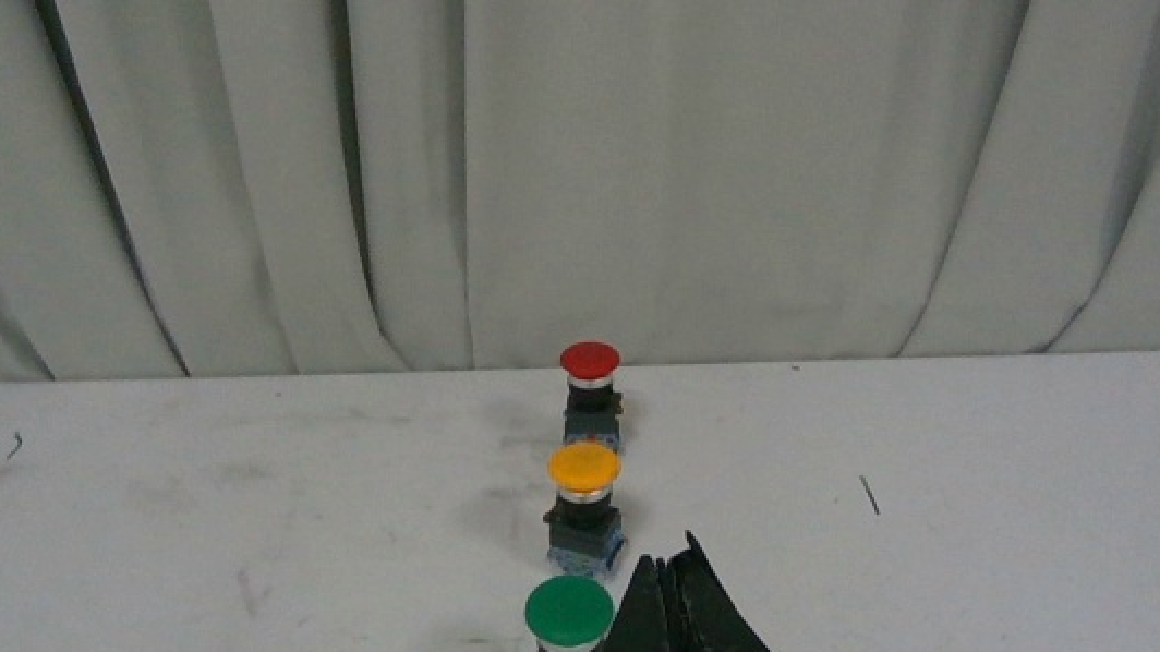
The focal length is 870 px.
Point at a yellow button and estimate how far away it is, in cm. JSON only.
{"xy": [583, 465], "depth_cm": 45.6}
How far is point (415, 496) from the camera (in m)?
0.556
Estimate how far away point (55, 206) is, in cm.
58.4
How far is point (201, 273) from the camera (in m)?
0.615
